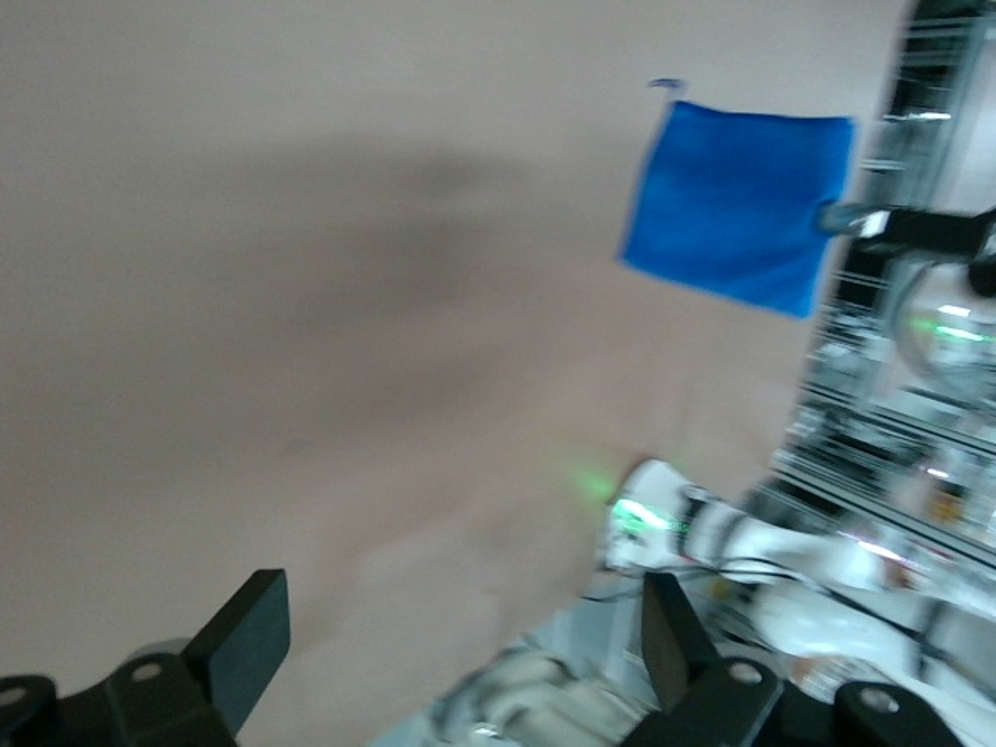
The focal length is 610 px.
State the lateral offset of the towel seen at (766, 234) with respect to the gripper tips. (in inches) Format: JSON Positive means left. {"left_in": -8.2}
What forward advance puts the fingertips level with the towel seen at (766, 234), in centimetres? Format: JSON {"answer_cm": 30.2}
